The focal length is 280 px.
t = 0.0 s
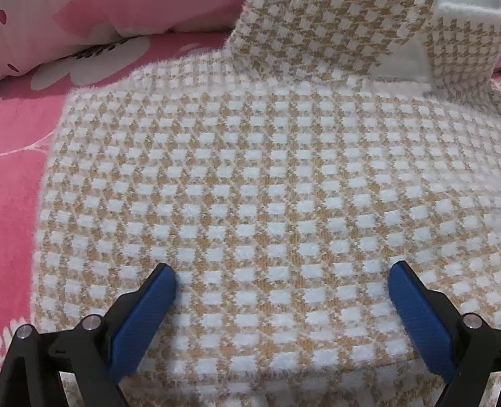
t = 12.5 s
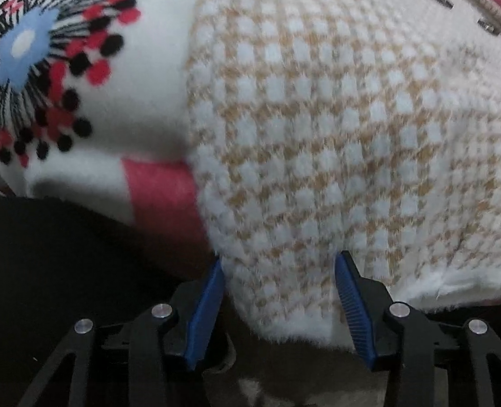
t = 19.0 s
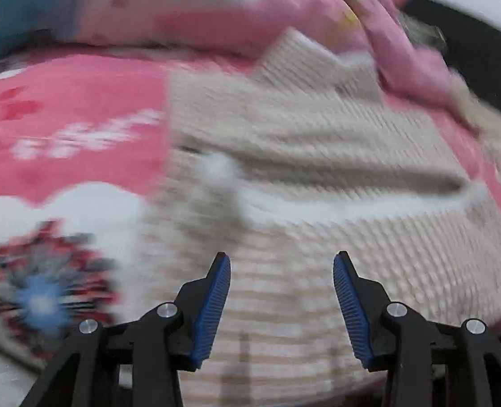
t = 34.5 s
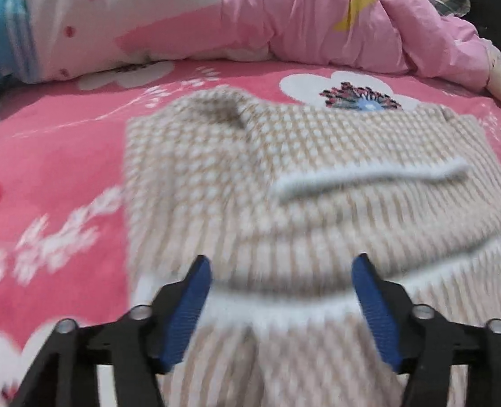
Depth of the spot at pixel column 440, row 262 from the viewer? From where the picture was taken, the spot at pixel column 440, row 262 is about 0.19 metres away.
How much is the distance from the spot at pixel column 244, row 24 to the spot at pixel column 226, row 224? The distance separating the spot at pixel column 244, row 24 and the spot at pixel column 226, row 224 is roughly 0.32 metres.
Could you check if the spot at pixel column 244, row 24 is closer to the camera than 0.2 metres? No
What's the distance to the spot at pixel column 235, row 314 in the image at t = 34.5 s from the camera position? From where the picture was taken, the spot at pixel column 235, row 314 in the image at t = 34.5 s is about 0.17 metres away.
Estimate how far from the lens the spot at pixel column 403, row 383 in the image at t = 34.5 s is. The spot at pixel column 403, row 383 in the image at t = 34.5 s appears at a camera distance of 0.14 metres.
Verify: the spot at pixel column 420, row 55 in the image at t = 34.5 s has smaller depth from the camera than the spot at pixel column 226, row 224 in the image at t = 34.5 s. No
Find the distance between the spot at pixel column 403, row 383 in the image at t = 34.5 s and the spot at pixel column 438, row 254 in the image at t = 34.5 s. The spot at pixel column 438, row 254 in the image at t = 34.5 s lies at a distance from the spot at pixel column 403, row 383 in the image at t = 34.5 s of about 0.11 metres.
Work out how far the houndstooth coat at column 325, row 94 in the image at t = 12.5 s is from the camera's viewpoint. The distance between the lens and the houndstooth coat at column 325, row 94 in the image at t = 12.5 s is 0.09 metres.
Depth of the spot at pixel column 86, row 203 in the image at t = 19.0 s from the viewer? The depth of the spot at pixel column 86, row 203 in the image at t = 19.0 s is 0.20 metres.
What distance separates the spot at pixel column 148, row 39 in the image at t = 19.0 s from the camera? The spot at pixel column 148, row 39 in the image at t = 19.0 s sits 0.47 metres from the camera.
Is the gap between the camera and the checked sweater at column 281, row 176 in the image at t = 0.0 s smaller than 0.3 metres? Yes
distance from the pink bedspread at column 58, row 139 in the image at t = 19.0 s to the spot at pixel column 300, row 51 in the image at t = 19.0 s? distance from the pink bedspread at column 58, row 139 in the image at t = 19.0 s to the spot at pixel column 300, row 51 in the image at t = 19.0 s is roughly 0.37 metres
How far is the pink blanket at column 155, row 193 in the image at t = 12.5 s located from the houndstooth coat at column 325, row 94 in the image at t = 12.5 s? The estimated distance from the houndstooth coat at column 325, row 94 in the image at t = 12.5 s to the pink blanket at column 155, row 193 in the image at t = 12.5 s is 0.07 metres.
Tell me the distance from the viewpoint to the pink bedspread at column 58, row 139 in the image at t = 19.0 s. The distance between the lens and the pink bedspread at column 58, row 139 in the image at t = 19.0 s is 0.25 metres.
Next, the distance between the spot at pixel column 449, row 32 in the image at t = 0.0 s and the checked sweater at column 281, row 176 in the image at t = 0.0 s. The Euclidean distance from the spot at pixel column 449, row 32 in the image at t = 0.0 s to the checked sweater at column 281, row 176 in the image at t = 0.0 s measures 0.16 metres.
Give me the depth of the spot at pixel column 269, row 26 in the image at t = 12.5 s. The picture puts the spot at pixel column 269, row 26 in the image at t = 12.5 s at a depth of 0.08 metres.
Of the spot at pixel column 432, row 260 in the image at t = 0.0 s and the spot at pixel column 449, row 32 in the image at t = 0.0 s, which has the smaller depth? When the spot at pixel column 432, row 260 in the image at t = 0.0 s and the spot at pixel column 449, row 32 in the image at t = 0.0 s are compared by distance to the camera, the closer is the spot at pixel column 432, row 260 in the image at t = 0.0 s.
